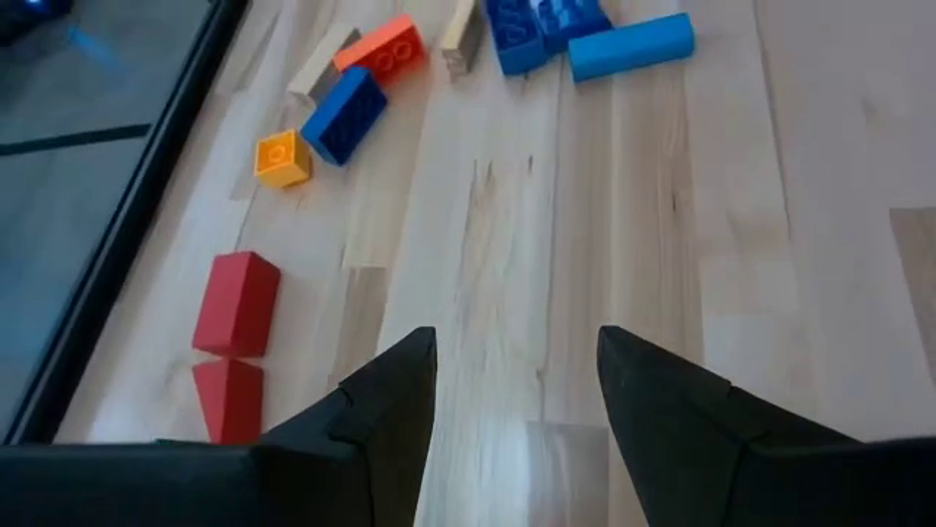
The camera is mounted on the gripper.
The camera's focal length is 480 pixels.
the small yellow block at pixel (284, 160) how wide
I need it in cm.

roughly 4.0 cm

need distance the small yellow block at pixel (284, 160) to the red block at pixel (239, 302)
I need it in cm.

roughly 11.3 cm

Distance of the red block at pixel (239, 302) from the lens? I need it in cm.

roughly 28.4 cm

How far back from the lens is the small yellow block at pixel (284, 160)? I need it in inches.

roughly 13.4 in

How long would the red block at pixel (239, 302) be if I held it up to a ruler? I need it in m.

roughly 0.064 m

